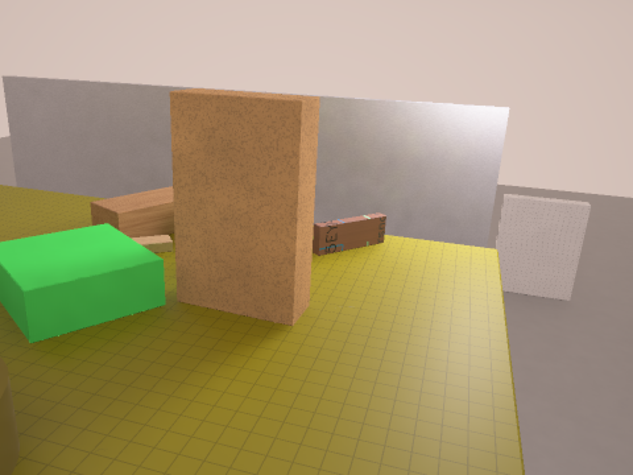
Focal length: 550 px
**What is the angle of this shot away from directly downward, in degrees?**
~71 deg

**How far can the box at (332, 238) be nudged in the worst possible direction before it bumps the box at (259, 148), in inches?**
~5 inches

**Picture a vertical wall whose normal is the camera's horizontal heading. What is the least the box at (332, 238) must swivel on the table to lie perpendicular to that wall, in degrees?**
~54 deg

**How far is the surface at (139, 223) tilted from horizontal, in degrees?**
~90 deg

